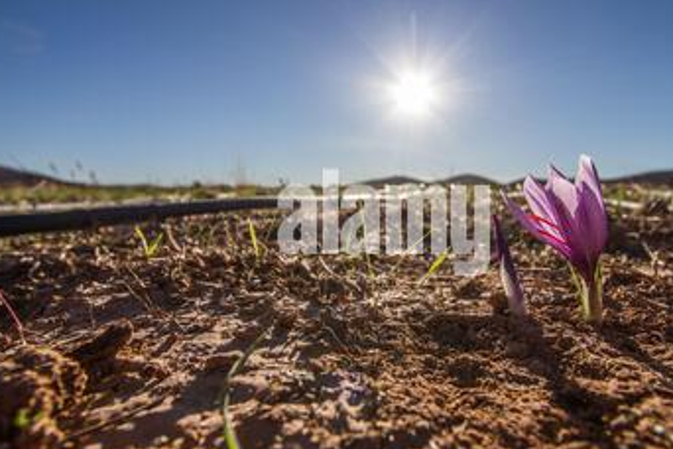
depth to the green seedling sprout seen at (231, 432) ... 17.5 cm.
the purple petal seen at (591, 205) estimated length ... 4.7 cm.
